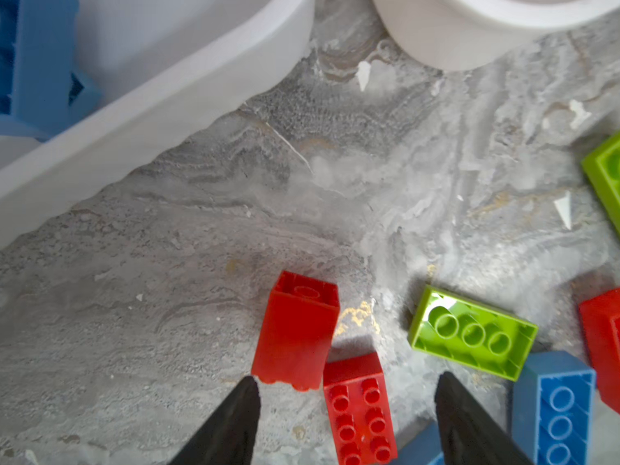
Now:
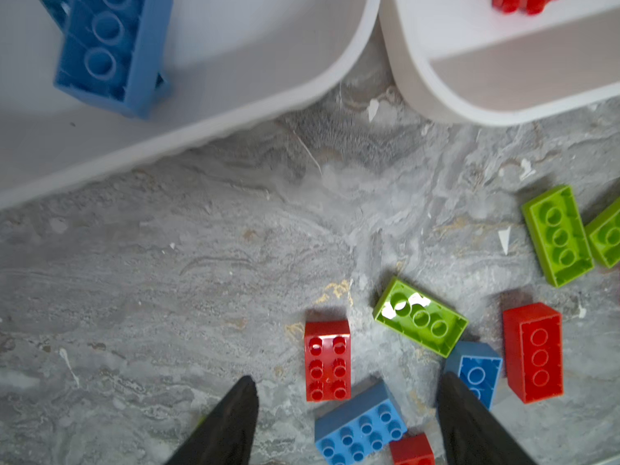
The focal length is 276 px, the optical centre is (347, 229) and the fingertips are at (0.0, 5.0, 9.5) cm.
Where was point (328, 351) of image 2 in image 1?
[357, 400]
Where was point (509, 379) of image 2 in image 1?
[602, 393]
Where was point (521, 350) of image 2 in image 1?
[618, 354]
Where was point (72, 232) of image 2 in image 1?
[14, 304]
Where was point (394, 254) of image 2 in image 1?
[422, 256]
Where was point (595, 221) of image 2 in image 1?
out of view
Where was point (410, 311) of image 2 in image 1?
[456, 327]
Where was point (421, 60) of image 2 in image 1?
out of view
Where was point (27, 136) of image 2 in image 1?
out of view
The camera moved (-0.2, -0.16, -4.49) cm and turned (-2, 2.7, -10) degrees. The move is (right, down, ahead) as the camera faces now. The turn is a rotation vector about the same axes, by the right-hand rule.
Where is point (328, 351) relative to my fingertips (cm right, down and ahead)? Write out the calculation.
Same point in image 1: (357, 400)
Lens distortion: small
Corrected for the turn = (357, 400) rotated by (2, -2.7, 10) degrees = (316, 385)
Parallax in y = 385 - 351 = 34 px
Pixels from centre = 385 - 229 = 156 px
Depth = (focal length · move down - pixels from centre · move ahead) / parallax = (276 · (-0.16) - 156 · (-4.49)) / 34 = (-44.16 - (-700.44)) / 34 = 656.28 / 34 = 19.3 cm
Right of the camera ≈ -1.3 cm
Down from the camera ≈ 8.0 cm
From the fingertips = (right, down, depth) - fingertips = (-1.3, 8.0, 19.3) - (0.0, 5.0, 9.5) = (-1.3, 3.0, 9.8) cm
Is that point where the fingertips would close? no
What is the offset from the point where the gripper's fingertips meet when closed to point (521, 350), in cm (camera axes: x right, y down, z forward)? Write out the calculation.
Same point in image 1: (618, 354)
Lens distortion: small
Corrected for the turn = (618, 354) rotated by (2, -2.7, 10) degrees = (566, 379)
Parallax in x = 566 - 521 = 45 px
Pixels from centre = 566 - 347 = 219 px
Depth = (focal length · move right - pixels from centre · move ahead) / parallax = (276 · (-0.2) - 219 · (-4.49)) / 45 = (-55.2 - (-983.31)) / 45 = 928.11 / 45 = 20.6 cm
Right of the camera ≈ 13.0 cm
Down from the camera ≈ 8.4 cm
From the fingertips = (right, down, depth) - fingertips = (13.0, 8.4, 20.6) - (0.0, 5.0, 9.5) = (13.0, 3.4, 11.1) cm
Is that point where the fingertips would close? no
